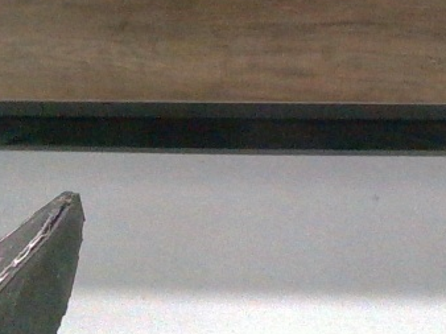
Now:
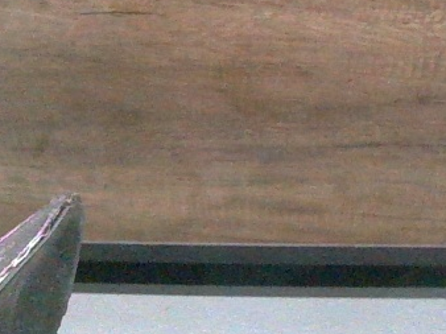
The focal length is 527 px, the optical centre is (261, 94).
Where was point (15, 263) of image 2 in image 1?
on the gripper
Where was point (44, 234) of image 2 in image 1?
on the gripper
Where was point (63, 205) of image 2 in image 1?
on the gripper
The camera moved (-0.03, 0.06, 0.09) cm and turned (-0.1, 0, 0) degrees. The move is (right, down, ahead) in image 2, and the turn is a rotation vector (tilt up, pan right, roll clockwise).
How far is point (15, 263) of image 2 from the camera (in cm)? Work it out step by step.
In image 1: it moves with the camera, so can't triangulate
Depth ≈ 7.8 cm
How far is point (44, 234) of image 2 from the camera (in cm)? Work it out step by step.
In image 1: it moves with the camera, so can't triangulate
Depth ≈ 8.4 cm
